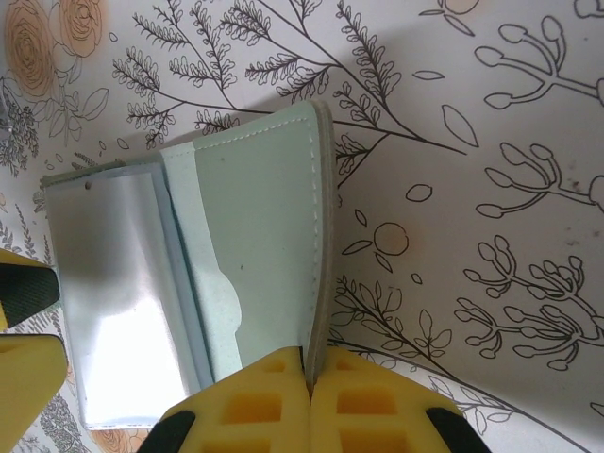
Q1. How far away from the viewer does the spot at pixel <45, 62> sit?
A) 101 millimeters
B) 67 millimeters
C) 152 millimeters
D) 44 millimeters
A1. C)

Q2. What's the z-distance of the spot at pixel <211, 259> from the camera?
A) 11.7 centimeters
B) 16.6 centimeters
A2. A)

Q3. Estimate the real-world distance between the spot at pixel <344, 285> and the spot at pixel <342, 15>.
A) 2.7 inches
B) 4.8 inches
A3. A)

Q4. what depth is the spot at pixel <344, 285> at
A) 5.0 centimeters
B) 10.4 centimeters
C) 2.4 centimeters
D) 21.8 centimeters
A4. B)

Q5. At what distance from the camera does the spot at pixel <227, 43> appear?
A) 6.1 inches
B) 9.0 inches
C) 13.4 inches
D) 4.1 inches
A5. D)

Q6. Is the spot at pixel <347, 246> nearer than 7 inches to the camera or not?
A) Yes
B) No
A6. A)

